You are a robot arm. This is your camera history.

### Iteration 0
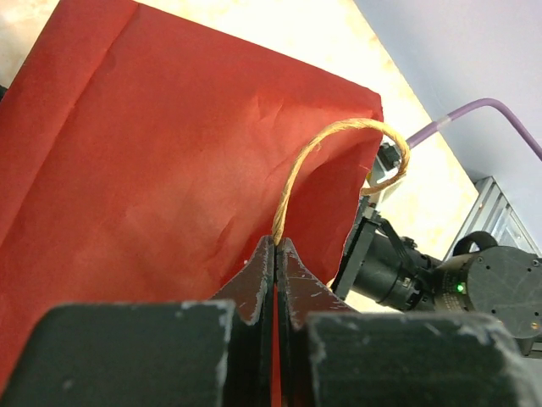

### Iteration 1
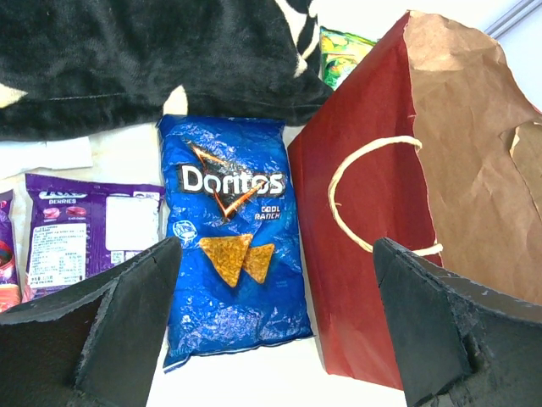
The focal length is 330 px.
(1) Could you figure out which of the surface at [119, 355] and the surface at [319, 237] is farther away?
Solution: the surface at [319, 237]
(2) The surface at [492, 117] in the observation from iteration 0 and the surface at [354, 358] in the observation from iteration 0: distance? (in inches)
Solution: roughly 28.9 inches
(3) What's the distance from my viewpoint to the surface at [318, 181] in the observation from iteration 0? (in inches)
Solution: roughly 8.5 inches
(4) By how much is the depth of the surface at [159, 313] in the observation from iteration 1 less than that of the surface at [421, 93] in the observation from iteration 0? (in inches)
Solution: 20.2 inches
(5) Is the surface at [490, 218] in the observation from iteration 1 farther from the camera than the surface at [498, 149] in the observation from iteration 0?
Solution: no
